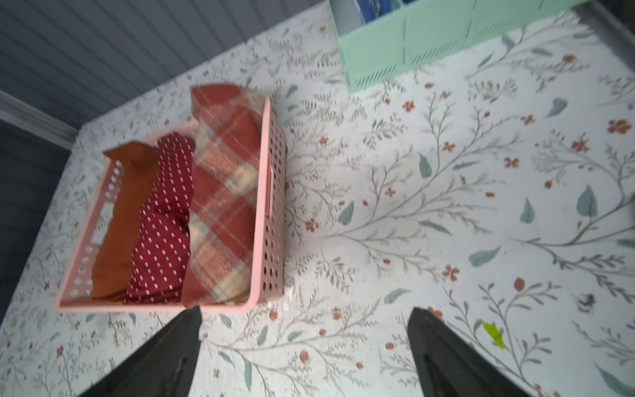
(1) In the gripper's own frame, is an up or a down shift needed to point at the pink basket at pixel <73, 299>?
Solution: down
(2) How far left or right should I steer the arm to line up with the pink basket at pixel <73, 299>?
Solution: left: 36.2 centimetres
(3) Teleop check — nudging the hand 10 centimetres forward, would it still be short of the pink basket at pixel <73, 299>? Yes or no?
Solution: yes
